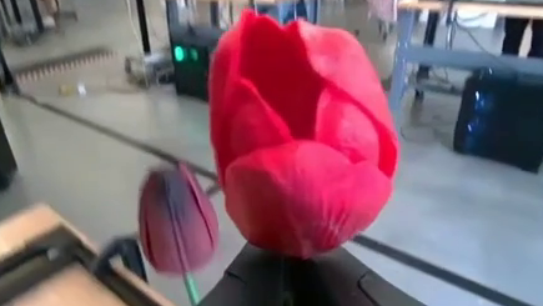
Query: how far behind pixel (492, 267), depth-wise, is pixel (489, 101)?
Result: roughly 0.77 m
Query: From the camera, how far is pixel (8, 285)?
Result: roughly 0.50 m
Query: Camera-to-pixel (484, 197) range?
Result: roughly 2.15 m
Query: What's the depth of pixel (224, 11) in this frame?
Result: roughly 3.96 m
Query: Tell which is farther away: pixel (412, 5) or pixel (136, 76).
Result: pixel (136, 76)
